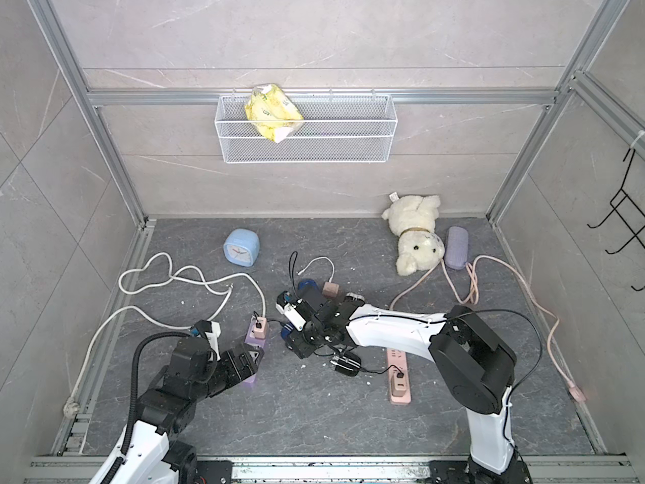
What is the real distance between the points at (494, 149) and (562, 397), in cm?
67.2
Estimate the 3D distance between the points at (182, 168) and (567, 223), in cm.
108.6
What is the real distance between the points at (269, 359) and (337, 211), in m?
0.57
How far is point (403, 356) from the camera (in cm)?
88.3
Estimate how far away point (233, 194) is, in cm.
120.7
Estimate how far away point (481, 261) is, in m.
1.11
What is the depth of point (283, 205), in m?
1.24
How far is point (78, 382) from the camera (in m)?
0.94
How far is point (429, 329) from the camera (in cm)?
54.4
